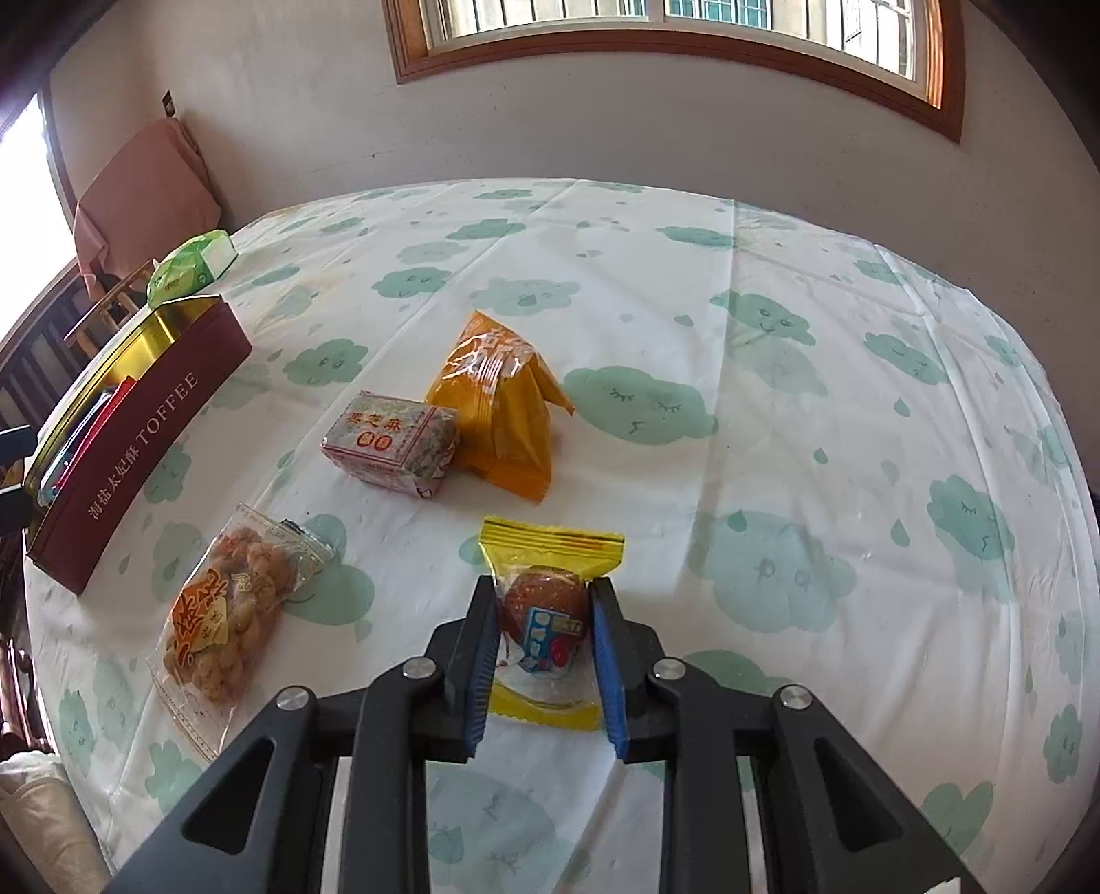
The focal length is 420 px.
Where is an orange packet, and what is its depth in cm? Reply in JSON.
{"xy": [498, 383], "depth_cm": 14.8}
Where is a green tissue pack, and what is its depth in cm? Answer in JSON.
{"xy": [215, 243], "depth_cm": 39.2}
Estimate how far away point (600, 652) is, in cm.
9.2
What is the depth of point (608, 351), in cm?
20.2
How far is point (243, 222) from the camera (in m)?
1.53
